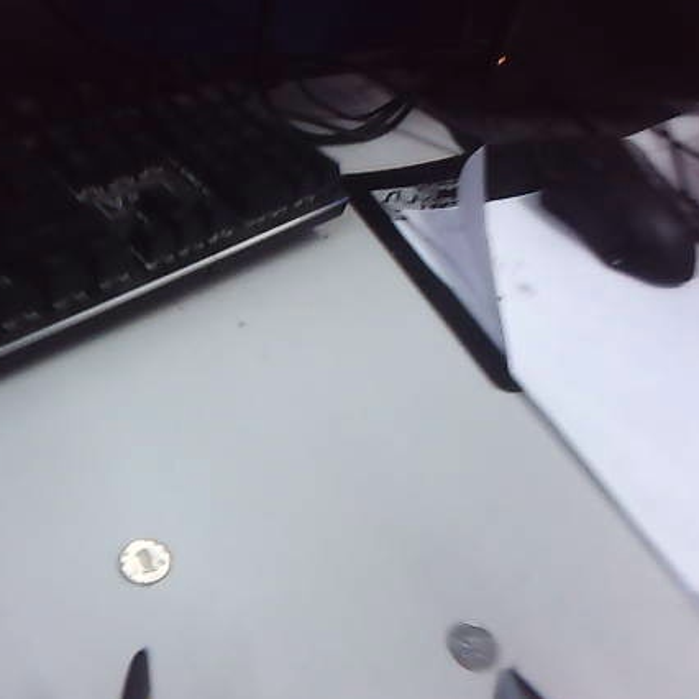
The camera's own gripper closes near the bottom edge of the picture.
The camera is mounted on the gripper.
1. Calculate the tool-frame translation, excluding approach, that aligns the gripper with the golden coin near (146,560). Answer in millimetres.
To line the gripper up with the golden coin near (146,560) in its own frame, it should move 40 mm left and 110 mm down.
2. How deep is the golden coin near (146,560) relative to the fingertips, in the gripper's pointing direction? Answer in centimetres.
Looks like 14.2 cm.
